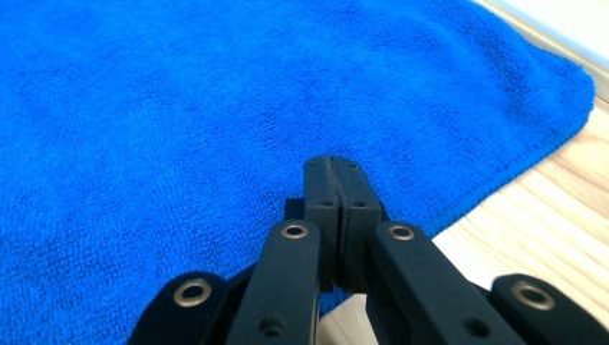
In this picture, how far from the camera is the spot at pixel (598, 255)? Report lengths in millimetres. Answer in JSON. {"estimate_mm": 107}
When you look at this photo, can you tell me which of the two, the spot at pixel (318, 189) or the spot at pixel (168, 130), is positioned farther away from the camera that took it? Answer in JSON. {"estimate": "spot at pixel (168, 130)"}
Locate the blue cloth with one point. Answer in JSON. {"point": [178, 108]}
